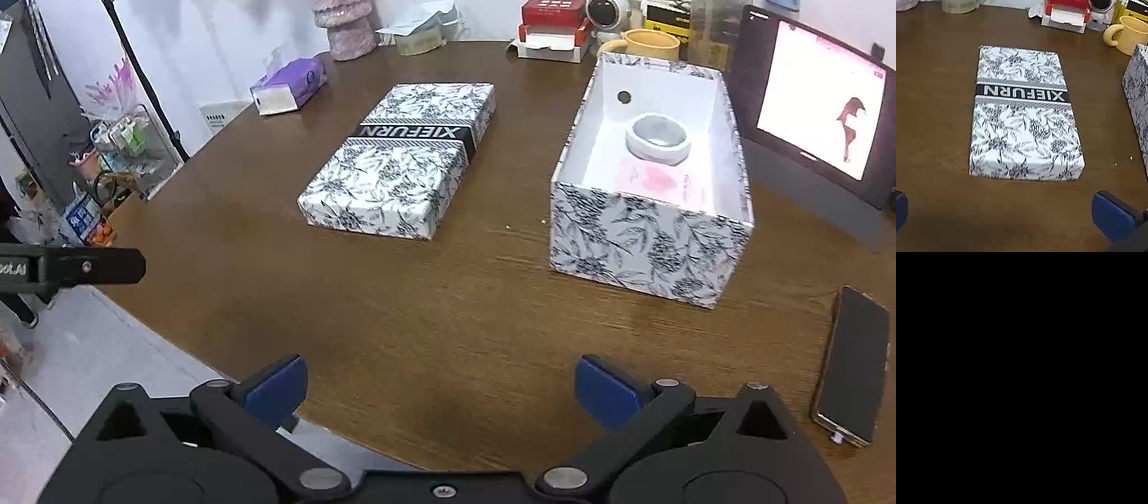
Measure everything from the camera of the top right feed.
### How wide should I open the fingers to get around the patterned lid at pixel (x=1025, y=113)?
About 6.2 inches

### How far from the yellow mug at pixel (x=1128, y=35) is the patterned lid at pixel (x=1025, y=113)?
About 16.2 inches

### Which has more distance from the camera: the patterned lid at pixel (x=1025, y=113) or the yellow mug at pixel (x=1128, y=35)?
The yellow mug

